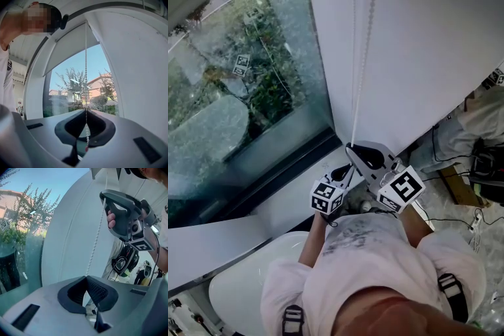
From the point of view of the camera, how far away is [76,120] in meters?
0.071

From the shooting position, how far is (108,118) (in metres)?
0.063

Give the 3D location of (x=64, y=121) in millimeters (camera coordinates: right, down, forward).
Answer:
(-28, 52, 57)

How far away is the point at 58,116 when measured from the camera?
71mm

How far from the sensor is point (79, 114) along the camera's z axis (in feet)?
0.266

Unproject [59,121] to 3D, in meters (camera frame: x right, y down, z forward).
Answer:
(-0.035, 0.052, 0.057)

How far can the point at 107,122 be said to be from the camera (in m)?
0.054

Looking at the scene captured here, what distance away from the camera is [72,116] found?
0.072 metres

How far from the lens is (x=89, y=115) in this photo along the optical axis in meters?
0.089

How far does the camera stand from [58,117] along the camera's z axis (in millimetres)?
68
